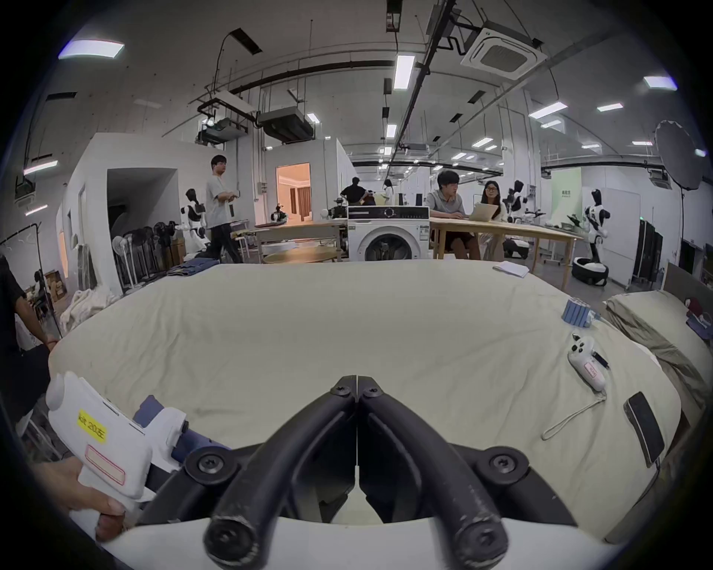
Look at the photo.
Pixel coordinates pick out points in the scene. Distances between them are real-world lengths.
> How far is the spot at pixel (202, 260) to the spot at pixel (253, 161)?
~18.6 feet
> Depth reading at the spot at pixel (287, 196)?
~20.8 feet
> What's the camera's distance to the spot at pixel (241, 144)?
~15.6 feet
> Distance to the spot at pixel (443, 119) exceeds distance to the spot at pixel (491, 425) by how much?
~20.0 feet
> Which one is closer to the lens, the spot at pixel (253, 161) or the spot at pixel (446, 149), in this image?
the spot at pixel (253, 161)
